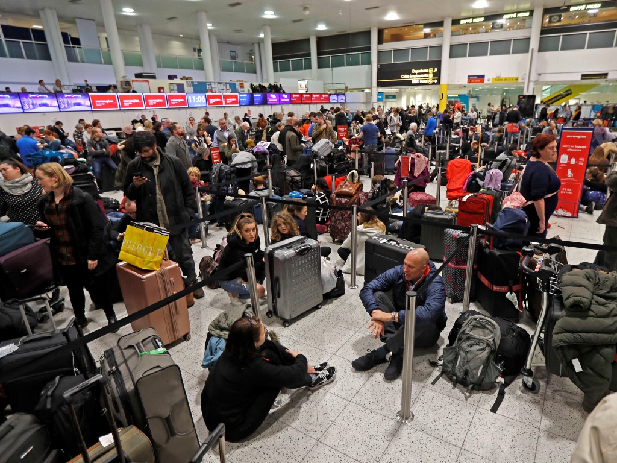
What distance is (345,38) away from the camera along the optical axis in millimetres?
30593

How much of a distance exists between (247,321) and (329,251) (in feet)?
8.12

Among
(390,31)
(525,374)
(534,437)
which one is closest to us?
(534,437)

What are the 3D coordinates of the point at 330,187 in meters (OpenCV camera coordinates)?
(0.47, -0.93, 7.91)

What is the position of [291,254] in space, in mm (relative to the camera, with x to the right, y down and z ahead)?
(-173, 244, 3936)

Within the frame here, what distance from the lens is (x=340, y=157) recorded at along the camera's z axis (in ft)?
33.6

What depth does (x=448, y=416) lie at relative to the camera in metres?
2.86

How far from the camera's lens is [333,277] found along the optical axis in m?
4.56

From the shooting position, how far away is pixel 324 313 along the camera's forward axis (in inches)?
173

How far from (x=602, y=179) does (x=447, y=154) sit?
4549 mm

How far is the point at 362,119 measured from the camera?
697 inches

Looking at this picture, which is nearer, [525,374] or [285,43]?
[525,374]

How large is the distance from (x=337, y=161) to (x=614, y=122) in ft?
69.3

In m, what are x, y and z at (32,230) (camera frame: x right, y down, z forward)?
(-3.37, -0.01, 4.60)

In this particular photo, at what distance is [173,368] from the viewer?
2.31 m

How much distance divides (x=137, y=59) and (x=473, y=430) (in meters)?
29.4

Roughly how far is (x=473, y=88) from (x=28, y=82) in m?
30.1

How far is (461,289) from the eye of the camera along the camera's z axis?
14.4ft

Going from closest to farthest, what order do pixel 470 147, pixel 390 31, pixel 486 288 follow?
pixel 486 288 → pixel 470 147 → pixel 390 31

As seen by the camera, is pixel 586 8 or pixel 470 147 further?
pixel 586 8

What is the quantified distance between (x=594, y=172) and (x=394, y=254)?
6.49 metres

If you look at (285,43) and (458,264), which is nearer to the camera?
(458,264)

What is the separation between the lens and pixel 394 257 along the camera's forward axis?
14.2 feet
